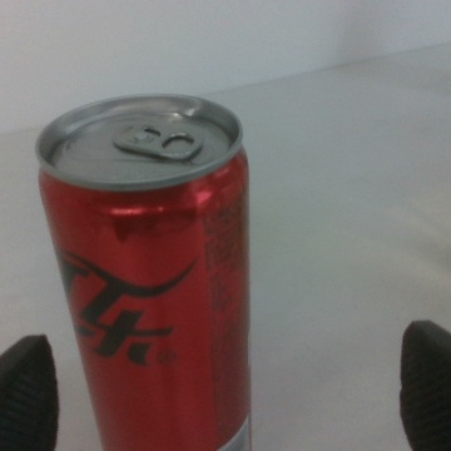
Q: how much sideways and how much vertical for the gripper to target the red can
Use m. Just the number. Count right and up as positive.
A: [-0.020, +0.013]
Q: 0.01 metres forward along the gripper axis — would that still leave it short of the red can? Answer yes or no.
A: Yes.
